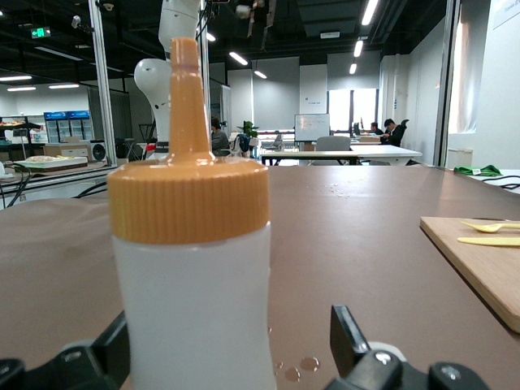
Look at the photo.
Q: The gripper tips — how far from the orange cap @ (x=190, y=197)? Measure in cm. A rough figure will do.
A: 10 cm
